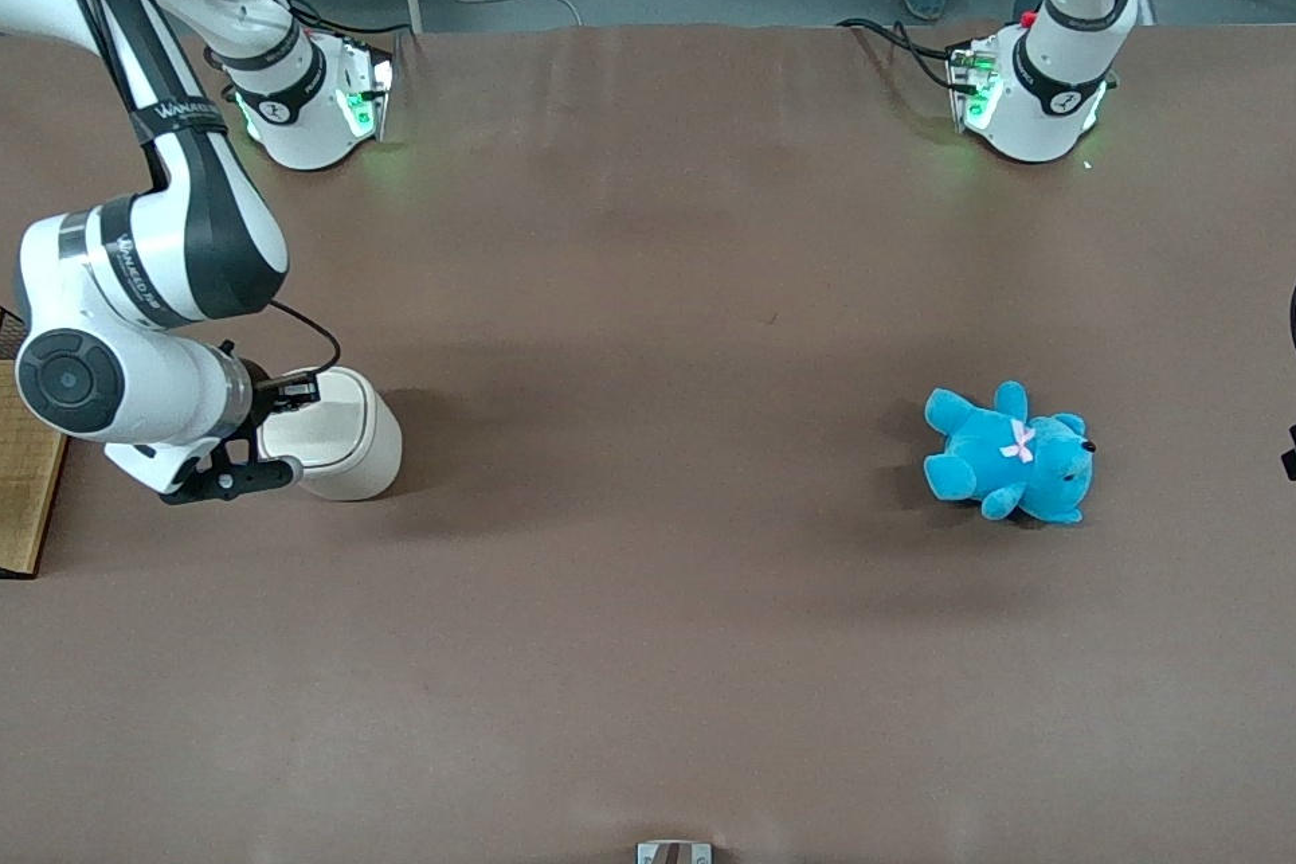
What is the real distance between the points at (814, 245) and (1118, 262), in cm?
41.4
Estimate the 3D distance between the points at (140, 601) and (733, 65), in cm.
109.7
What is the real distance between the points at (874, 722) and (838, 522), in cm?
23.6
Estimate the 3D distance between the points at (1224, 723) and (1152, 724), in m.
0.082
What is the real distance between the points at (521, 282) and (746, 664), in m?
0.592
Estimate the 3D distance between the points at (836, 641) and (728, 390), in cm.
34.5
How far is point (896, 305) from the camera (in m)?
1.198
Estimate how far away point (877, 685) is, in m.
1.027
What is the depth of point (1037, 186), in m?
1.265
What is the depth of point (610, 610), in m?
1.064
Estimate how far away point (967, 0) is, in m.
2.441
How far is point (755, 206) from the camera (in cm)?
125.1
